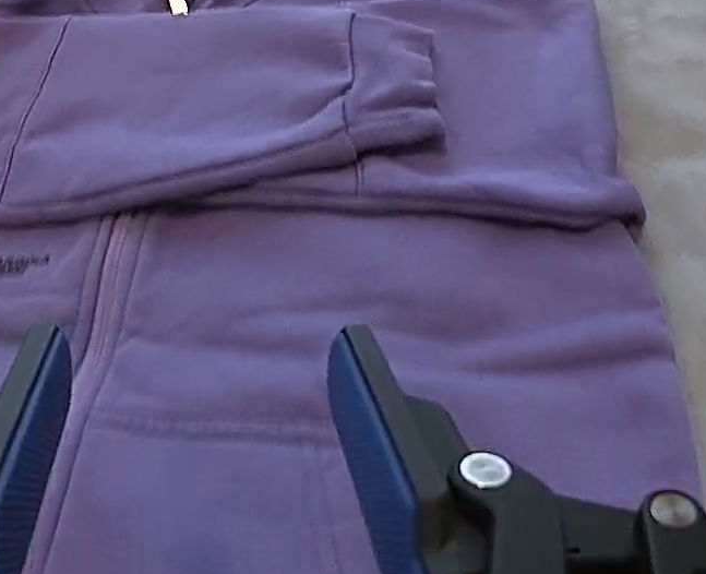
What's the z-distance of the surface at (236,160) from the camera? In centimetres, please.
31.3 centimetres
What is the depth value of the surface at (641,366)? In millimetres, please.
256 millimetres
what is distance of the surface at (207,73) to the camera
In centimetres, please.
35.9 centimetres
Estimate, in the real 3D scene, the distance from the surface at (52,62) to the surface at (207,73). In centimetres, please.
10.3 centimetres
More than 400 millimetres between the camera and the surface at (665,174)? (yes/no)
no
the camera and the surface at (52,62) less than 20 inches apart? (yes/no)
yes
